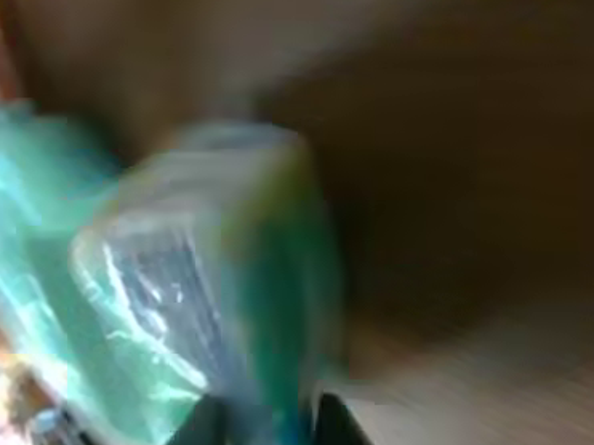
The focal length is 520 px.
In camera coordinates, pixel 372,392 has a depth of 12 cm.
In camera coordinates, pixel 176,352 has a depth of 9 cm.
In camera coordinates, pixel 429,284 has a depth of 9 cm.
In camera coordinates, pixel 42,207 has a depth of 13 cm.
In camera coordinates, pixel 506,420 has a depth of 9 cm.
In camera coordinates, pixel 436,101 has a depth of 8 cm.
